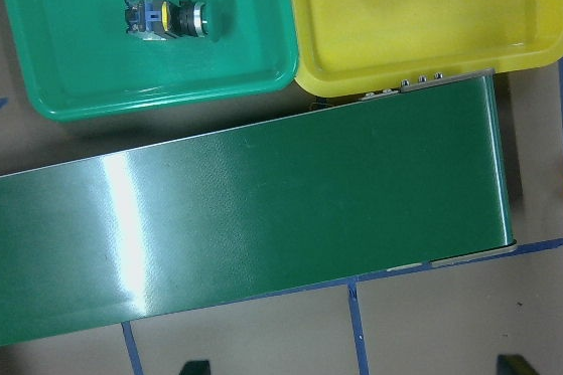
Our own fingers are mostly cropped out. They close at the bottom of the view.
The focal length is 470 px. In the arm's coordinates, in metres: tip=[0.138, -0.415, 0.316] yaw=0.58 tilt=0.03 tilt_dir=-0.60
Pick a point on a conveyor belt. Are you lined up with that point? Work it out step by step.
Conveyor belt: pixel (123, 231)
Going straight down, the gripper lands at: (327, 227)
Offset right in the picture: about -0.179 m
Offset up in the picture: about 0.001 m
Picture right, in the arm's axes = (cos(yaw), sin(yaw)) = (cos(0.58), sin(0.58)) = (0.836, 0.548)
Picture up, in the arm's axes = (-sin(yaw), cos(yaw)) = (-0.548, 0.836)
Move = offset right * picture right + offset up * picture up = -0.179 * (0.836, 0.548) + 0.001 * (-0.548, 0.836) = (-0.150, -0.097) m
New position = tip + move = (0.138, -0.415) + (-0.150, -0.097) = (-0.012, -0.512) m
Distance to move = sqrt((-0.150)^2 + (-0.097)^2) = 0.179 m
Lined up (within 0.02 m)? 0.179 >= 0.02, so no
